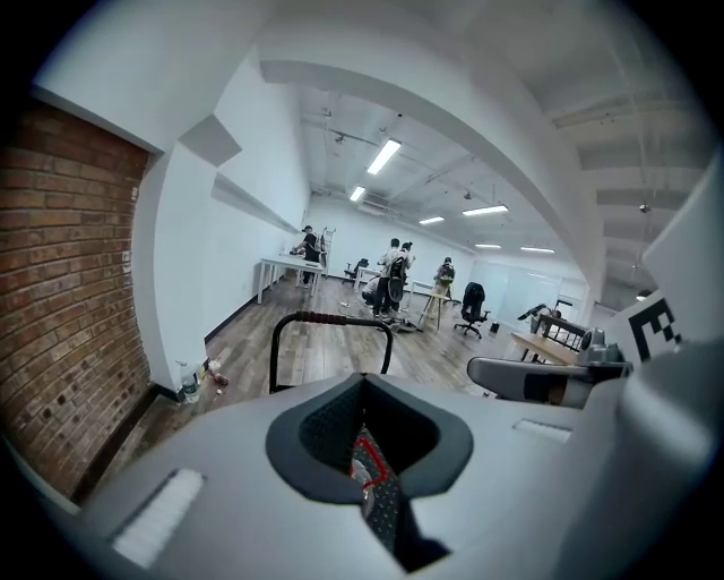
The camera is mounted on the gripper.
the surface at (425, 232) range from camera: 555 cm
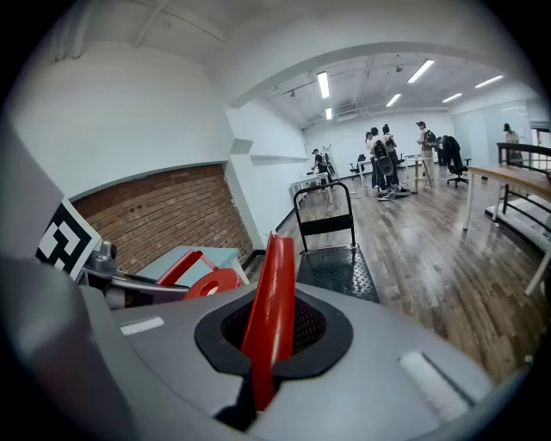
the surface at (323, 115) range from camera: 459 cm
